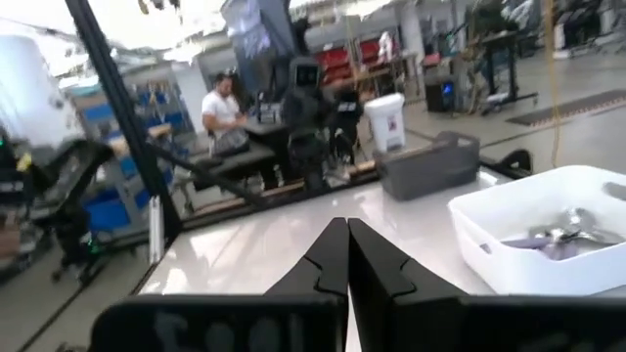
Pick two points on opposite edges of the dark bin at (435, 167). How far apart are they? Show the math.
True span ≈ 9.3 cm
Opposite edges: (426, 148), (438, 190)
Span in the image = √((438 - 426)² + (190 - 148)²) = 44 px
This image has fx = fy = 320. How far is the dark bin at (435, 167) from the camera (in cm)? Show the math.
Depth = focal length × true span / span in the image = 320 × 9.3 / 44 = 67.6 cm
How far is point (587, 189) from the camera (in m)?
0.43
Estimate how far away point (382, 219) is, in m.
0.62
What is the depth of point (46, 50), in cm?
311.8
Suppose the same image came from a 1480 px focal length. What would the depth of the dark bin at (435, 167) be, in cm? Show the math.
Depth = focal length × true span / span in the image = 1480 × 9.3 / 44 = 312.8 cm
